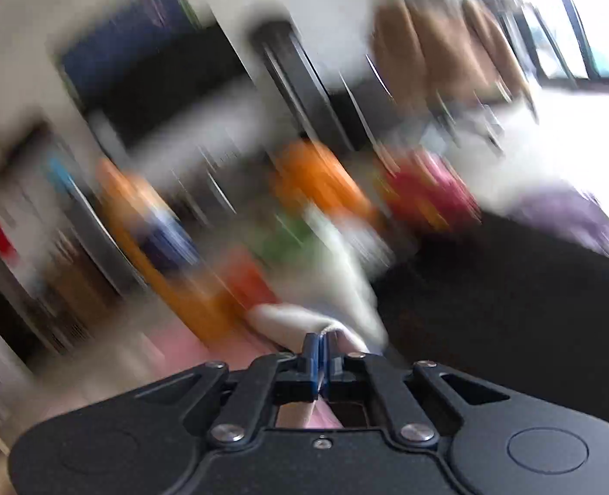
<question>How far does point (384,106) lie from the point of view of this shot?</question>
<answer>About 2.00 m from the camera.</answer>
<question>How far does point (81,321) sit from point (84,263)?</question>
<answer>I get 0.46 m.</answer>
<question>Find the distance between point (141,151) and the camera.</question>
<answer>2.08 m or so.</answer>
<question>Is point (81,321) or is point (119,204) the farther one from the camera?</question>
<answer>That would be point (81,321).</answer>
